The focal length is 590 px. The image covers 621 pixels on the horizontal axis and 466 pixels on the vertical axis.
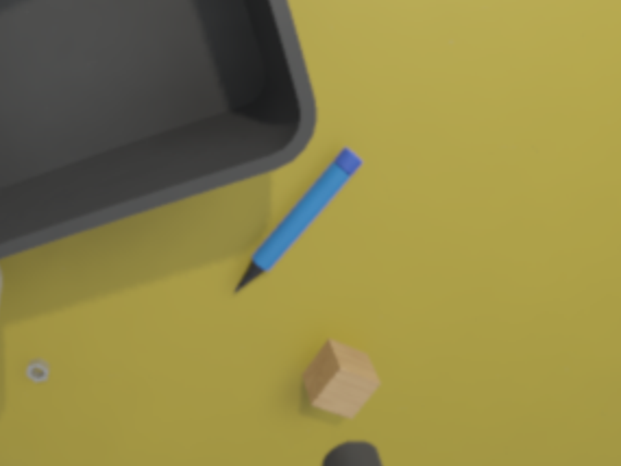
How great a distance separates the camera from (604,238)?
389 millimetres

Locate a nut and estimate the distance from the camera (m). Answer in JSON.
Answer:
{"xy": [38, 364], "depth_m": 0.327}

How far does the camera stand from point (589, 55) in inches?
12.92

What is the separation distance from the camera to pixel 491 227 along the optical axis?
362 millimetres

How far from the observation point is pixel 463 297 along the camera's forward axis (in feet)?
1.248

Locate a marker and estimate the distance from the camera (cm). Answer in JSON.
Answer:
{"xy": [301, 216], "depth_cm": 31.7}

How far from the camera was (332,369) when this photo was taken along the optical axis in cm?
35.0

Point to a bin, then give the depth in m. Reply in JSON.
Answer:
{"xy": [59, 33], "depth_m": 0.257}

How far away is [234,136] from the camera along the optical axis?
25.2 centimetres

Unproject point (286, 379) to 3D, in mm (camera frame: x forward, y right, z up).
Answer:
(378, -14, -95)

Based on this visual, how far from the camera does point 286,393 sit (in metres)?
0.383

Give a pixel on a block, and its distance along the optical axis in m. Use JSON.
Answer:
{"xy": [341, 379], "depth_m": 0.347}

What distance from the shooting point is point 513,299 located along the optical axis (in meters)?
0.391
